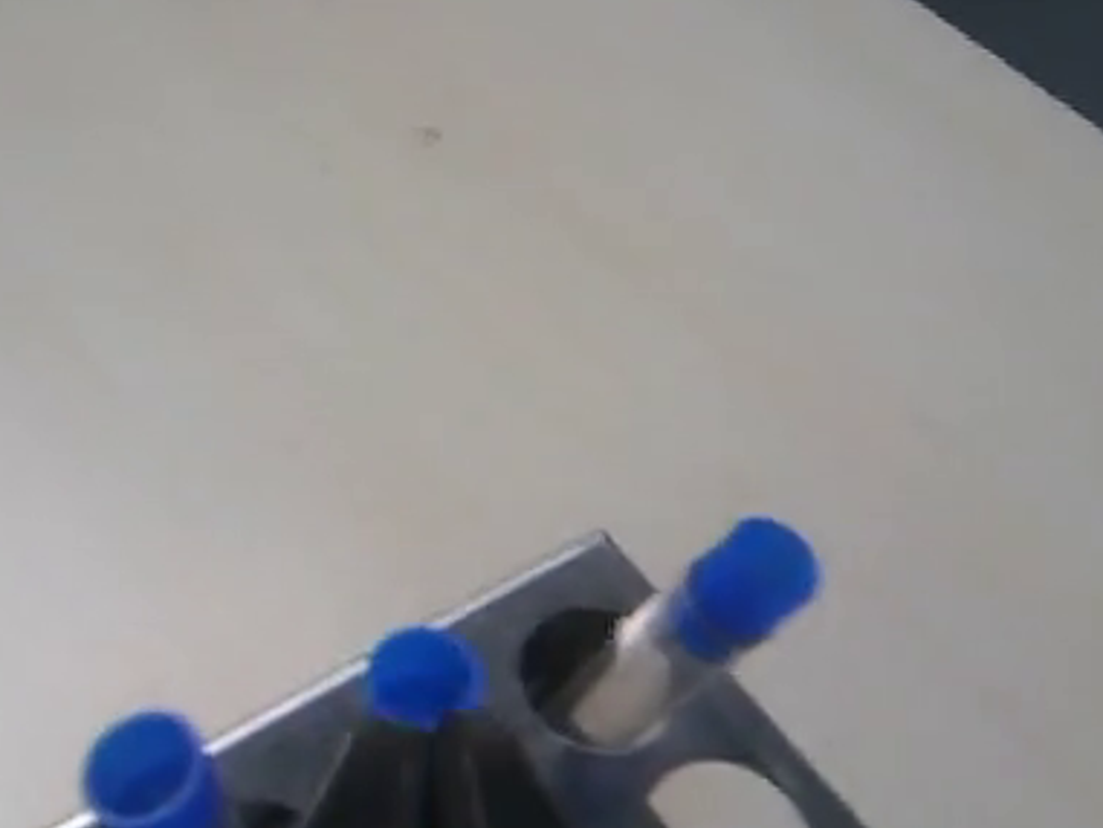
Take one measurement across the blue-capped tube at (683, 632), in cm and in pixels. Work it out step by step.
Physical size ≈ 1.1 cm
Edges: (653, 596), (716, 672)
Size in pixels = sqrt((716 - 653)^2 + (672 - 596)^2) = 99 px
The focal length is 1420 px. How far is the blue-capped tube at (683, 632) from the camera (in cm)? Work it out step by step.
Distance from the camera = focal length * physical size / size in pixels = 1420 * 1.1 / 99 = 15.8 cm
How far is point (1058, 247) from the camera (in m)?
0.409
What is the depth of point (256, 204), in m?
0.372
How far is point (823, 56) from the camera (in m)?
0.460
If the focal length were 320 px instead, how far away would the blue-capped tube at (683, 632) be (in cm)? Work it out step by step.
Distance from the camera = focal length * physical size / size in pixels = 320 * 1.1 / 99 = 3.6 cm
